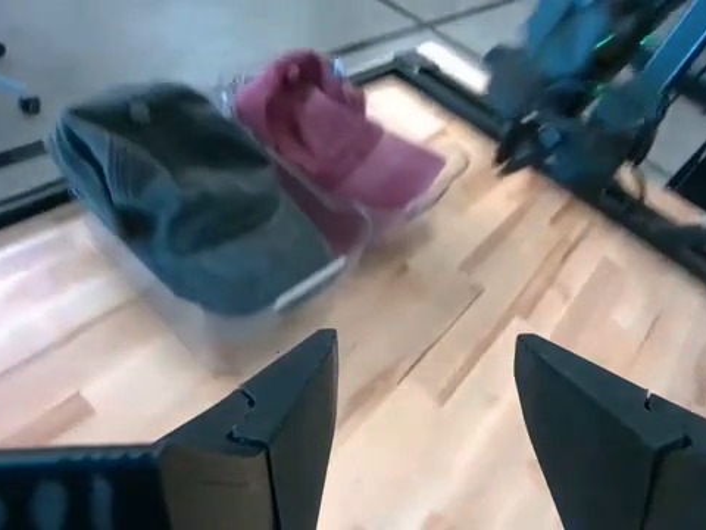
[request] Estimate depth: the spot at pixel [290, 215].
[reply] The depth is 41.8 centimeters.
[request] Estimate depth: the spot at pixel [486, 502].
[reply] The depth is 38.6 centimeters.
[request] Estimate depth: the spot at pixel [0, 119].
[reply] The depth is 174.6 centimeters.
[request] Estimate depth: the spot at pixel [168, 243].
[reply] The depth is 36.2 centimeters.
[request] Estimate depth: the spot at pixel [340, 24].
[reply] The depth is 276.3 centimeters.
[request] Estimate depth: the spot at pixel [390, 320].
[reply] The depth is 48.5 centimeters.
